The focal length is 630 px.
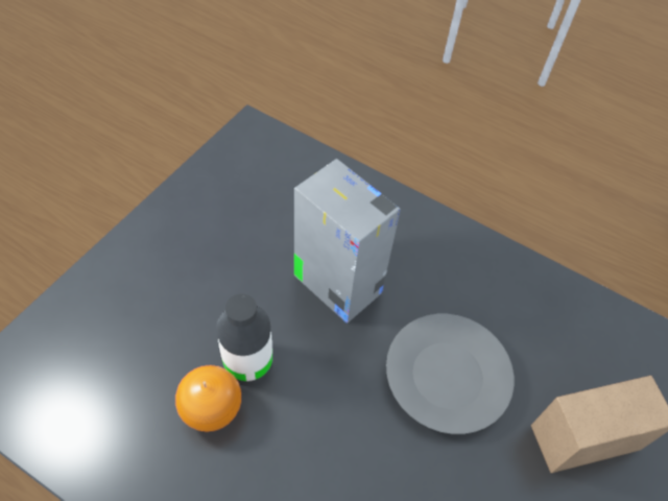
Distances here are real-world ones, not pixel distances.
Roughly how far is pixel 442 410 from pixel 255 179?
401 mm

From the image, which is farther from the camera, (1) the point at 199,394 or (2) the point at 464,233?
(2) the point at 464,233

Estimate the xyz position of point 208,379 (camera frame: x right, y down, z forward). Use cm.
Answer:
(-12.7, 13.0, 64.4)

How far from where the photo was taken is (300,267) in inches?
30.02

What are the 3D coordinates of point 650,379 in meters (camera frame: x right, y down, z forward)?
(0.326, 0.133, 0.643)

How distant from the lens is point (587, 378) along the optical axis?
73.2cm

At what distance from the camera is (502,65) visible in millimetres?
2491

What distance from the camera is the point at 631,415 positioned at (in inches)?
24.40

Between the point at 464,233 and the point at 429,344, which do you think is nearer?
the point at 429,344

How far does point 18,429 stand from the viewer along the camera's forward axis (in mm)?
667

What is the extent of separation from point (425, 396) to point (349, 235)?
0.703ft

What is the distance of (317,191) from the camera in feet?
2.13

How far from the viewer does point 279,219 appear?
839 mm

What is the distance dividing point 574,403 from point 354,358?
243 millimetres

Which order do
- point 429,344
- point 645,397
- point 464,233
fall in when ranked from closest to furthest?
1. point 645,397
2. point 429,344
3. point 464,233

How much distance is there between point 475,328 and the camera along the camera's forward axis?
0.74 metres

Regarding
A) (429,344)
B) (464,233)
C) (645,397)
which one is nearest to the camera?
(645,397)

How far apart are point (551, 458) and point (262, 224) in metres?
0.45

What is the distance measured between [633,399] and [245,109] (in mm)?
650

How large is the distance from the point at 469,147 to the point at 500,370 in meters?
1.61

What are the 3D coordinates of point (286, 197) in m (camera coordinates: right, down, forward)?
(-0.064, -0.072, 0.861)

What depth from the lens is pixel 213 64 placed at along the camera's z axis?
7.864ft
